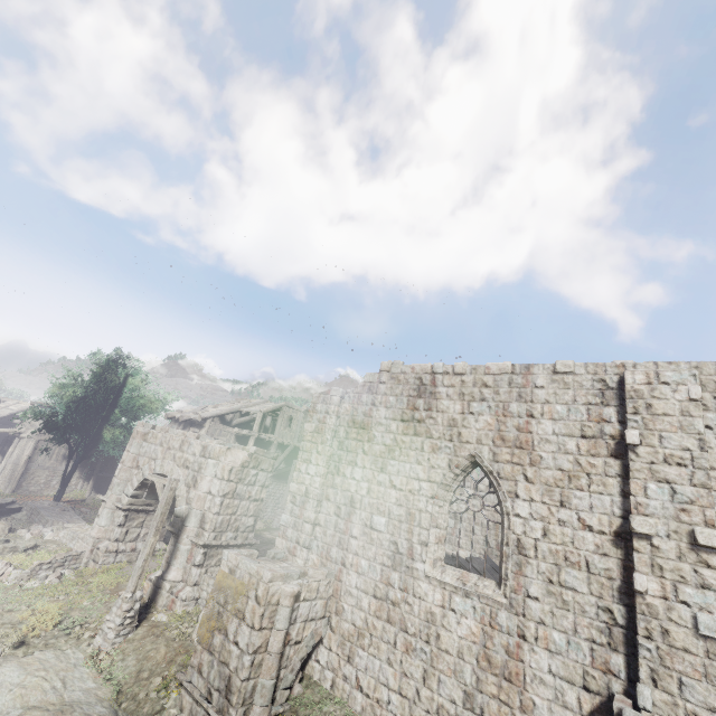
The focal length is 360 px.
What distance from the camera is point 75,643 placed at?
433 inches

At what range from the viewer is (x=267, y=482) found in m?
16.2

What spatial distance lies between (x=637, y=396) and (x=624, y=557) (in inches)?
137

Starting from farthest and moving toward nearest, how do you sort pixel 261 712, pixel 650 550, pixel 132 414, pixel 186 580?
pixel 132 414, pixel 186 580, pixel 261 712, pixel 650 550

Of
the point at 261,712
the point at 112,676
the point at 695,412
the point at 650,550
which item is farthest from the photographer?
the point at 112,676

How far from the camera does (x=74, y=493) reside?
3369 cm

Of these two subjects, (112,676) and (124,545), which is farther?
(124,545)

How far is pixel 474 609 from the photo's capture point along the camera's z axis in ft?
28.3

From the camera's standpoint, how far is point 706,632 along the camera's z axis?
20.5ft

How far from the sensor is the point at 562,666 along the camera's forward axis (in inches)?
291

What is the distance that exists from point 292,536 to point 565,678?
7862 mm

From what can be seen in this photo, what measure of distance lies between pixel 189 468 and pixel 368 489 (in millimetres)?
8611

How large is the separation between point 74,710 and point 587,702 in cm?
1137

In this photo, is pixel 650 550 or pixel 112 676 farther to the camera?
pixel 112 676

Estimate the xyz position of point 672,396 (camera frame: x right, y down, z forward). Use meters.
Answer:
(6.96, 0.85, 7.91)

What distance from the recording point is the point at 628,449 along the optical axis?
314 inches

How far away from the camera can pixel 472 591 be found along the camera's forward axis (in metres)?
8.75

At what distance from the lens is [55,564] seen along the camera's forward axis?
14781 millimetres

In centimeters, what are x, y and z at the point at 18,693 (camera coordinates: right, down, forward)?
(-820, 809, 865)

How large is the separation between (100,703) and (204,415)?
1882 centimetres

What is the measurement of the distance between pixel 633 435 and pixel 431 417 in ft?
16.4

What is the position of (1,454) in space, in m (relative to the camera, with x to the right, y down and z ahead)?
(-35.74, 9.71, 35.91)

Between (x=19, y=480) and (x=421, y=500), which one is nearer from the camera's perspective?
(x=421, y=500)
